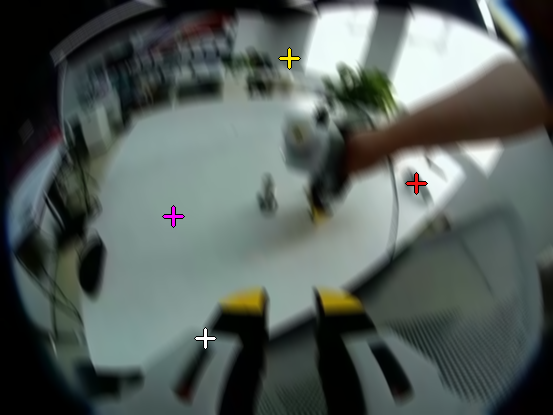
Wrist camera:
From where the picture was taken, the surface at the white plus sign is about 57 millimeters away.
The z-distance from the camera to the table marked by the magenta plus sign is 304 millimeters.
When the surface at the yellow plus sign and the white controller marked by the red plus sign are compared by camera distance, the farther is the surface at the yellow plus sign.
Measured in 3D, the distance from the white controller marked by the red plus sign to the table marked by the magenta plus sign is 691 millimeters.
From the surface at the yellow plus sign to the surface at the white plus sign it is 4991 millimeters.
